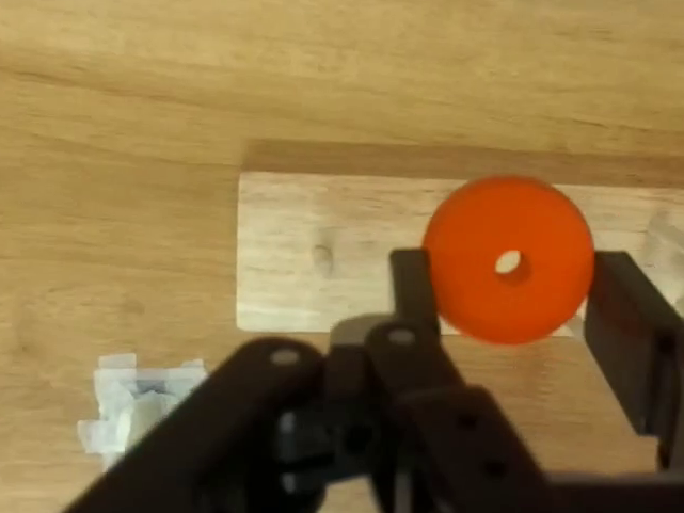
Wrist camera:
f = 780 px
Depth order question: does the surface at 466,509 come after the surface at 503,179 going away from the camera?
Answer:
No
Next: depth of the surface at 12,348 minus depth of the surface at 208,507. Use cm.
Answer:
17.4
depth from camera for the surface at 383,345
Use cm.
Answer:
12.5
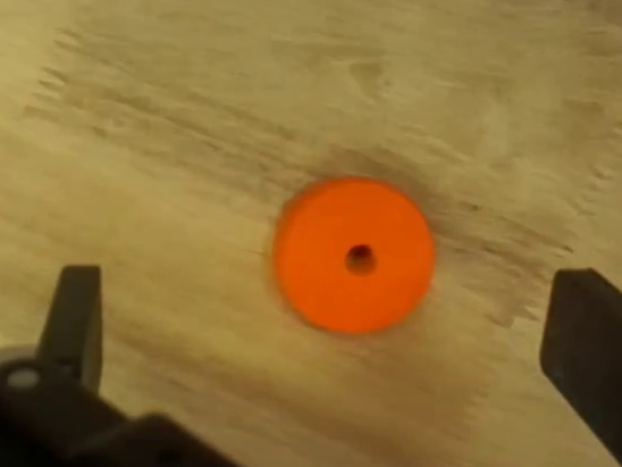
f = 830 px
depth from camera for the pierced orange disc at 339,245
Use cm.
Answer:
19.7
